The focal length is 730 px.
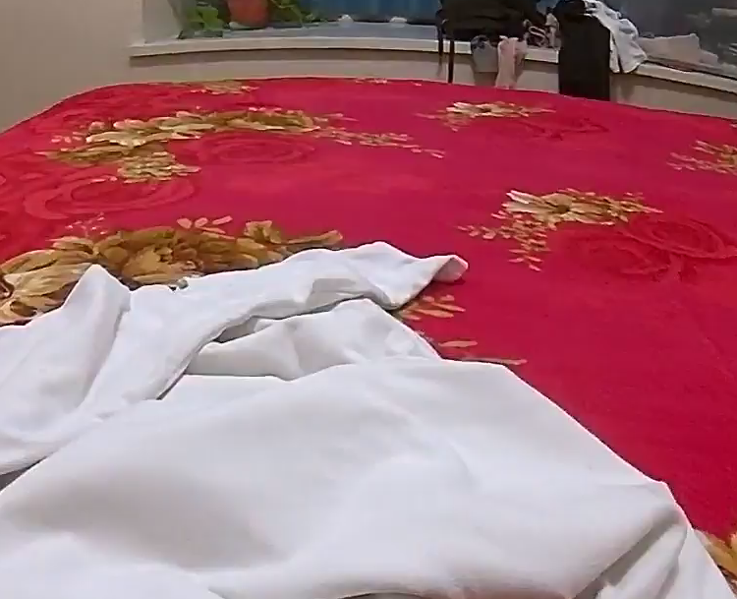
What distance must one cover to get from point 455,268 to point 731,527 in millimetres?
330

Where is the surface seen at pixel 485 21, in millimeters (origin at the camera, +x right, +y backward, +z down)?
(333, -2010, -814)

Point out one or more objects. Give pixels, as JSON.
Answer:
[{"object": "crumpled white garment", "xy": [262, 476]}]

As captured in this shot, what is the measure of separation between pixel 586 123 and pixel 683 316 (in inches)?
32.09

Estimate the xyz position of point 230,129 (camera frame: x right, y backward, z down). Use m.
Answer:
(-0.211, -1.122, -0.271)

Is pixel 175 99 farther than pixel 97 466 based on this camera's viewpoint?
Yes

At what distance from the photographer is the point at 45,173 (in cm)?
93.3

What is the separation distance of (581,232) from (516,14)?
1.462 metres

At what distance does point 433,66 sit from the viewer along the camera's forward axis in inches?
79.72

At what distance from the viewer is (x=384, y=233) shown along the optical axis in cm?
71.8

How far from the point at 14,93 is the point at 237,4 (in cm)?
74.4

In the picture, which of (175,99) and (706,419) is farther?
(175,99)

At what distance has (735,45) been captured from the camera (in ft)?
6.490

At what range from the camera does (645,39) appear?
1986 millimetres

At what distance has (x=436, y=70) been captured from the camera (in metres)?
2.022

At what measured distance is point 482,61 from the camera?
196.9cm

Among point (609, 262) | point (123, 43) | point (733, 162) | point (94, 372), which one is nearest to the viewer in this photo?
point (94, 372)

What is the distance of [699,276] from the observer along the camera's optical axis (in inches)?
27.06
